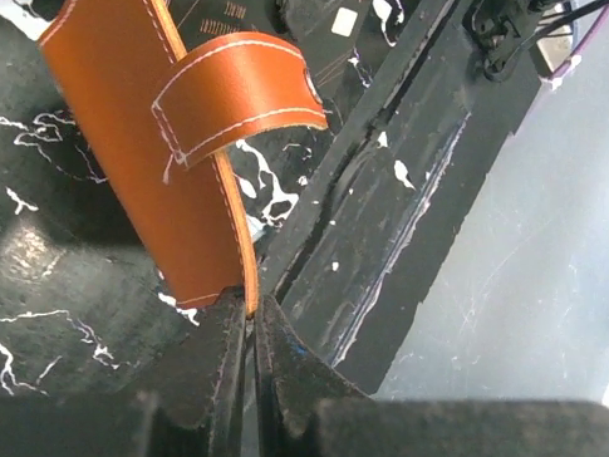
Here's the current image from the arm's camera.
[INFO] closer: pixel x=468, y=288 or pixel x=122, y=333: Pixel x=122, y=333
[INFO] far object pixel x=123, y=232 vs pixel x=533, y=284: Pixel x=533, y=284
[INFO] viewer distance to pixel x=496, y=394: 52.4 cm
